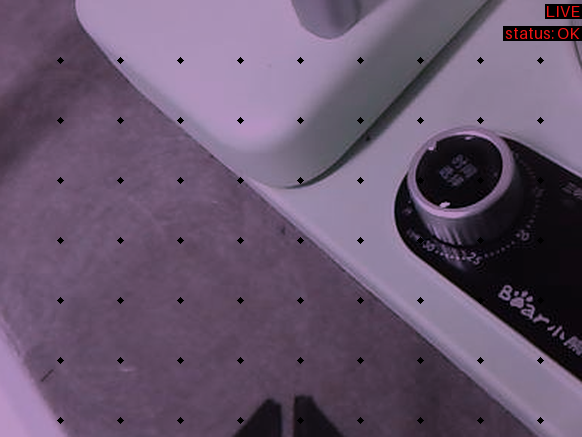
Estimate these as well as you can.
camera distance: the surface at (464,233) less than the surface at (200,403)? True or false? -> True
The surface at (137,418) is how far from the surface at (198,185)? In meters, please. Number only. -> 0.123
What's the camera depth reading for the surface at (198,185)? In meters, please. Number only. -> 0.358
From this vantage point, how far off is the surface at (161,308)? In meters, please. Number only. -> 0.332
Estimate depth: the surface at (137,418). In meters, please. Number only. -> 0.309
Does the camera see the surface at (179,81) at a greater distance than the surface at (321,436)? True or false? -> True
